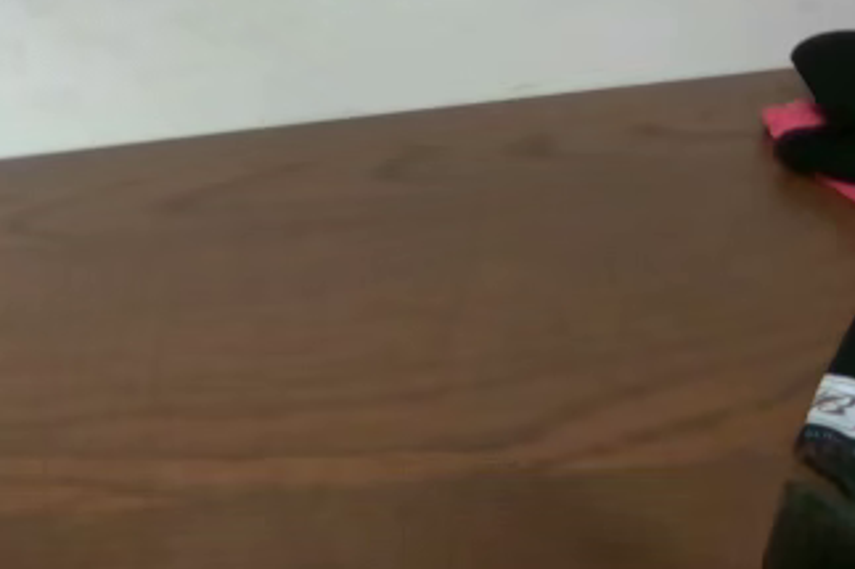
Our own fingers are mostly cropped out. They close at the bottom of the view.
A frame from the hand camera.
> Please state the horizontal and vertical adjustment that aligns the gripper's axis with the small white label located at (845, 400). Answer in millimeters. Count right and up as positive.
187, -116
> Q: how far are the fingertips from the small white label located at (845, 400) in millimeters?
293
